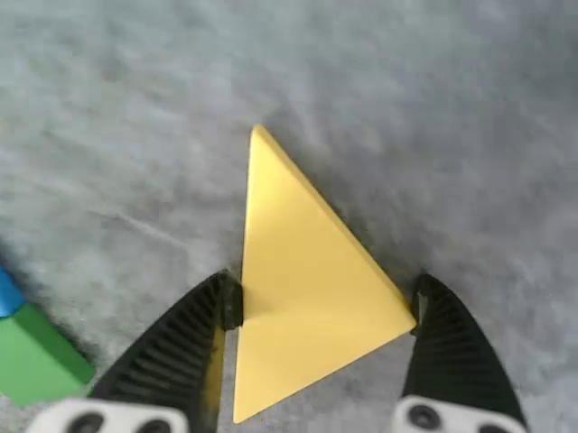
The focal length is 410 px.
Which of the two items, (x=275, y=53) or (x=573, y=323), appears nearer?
(x=275, y=53)

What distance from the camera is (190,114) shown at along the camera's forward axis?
10.4 cm

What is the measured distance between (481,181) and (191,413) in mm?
87

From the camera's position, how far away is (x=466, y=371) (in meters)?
0.085

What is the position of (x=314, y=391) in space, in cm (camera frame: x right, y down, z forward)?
(1.1, 6.7, 15.3)

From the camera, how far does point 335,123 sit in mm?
101

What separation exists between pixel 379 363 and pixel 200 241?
7.6 centimetres

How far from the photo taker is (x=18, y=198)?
121 millimetres

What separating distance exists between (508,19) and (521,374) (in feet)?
0.374

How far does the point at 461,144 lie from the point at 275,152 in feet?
0.151

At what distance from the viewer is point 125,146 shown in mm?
110

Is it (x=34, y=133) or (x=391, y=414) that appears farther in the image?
(x=391, y=414)

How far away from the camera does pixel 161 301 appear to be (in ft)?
0.446

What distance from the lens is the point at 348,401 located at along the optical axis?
15.4 centimetres

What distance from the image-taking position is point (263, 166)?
4.08 inches

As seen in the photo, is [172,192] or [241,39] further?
[172,192]

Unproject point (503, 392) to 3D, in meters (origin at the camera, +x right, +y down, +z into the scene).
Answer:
(0.043, 0.035, 0.080)
